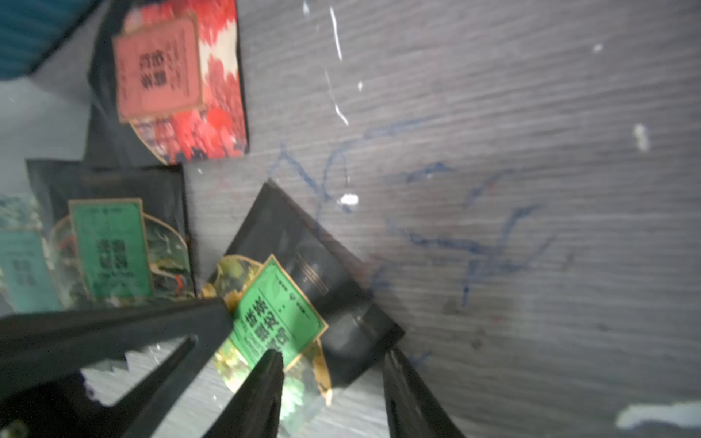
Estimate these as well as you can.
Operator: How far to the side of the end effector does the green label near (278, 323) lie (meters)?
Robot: Left: 0.027 meters.
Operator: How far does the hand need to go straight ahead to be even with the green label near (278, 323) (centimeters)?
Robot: 1.3 centimeters.
